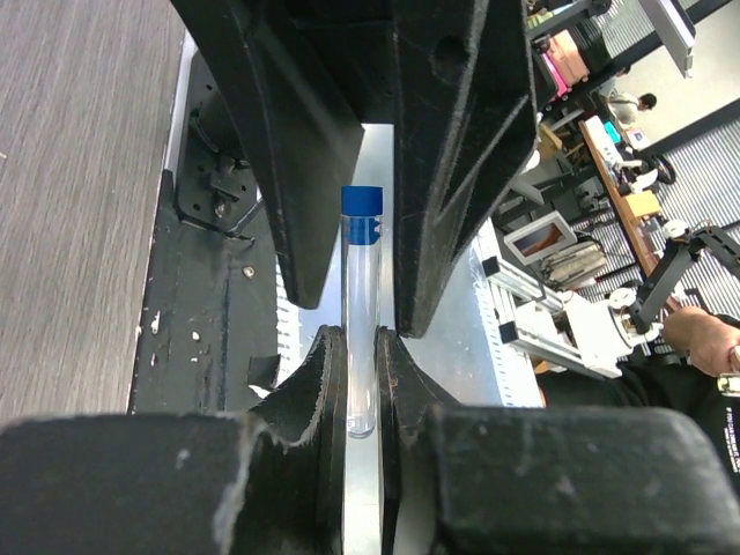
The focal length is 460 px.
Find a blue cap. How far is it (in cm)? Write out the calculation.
Position in the image: (361, 201)
Edge pixels: (341, 201), (382, 201)
Apparent span = 382 - 341 = 41 px
True span ≈ 1.2 cm
Depth = focal length * true span / apparent span = 460 * 1.2 / 41 = 13.5 cm
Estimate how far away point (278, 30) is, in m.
0.124
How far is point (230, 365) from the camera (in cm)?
32.8
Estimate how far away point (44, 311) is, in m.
0.256
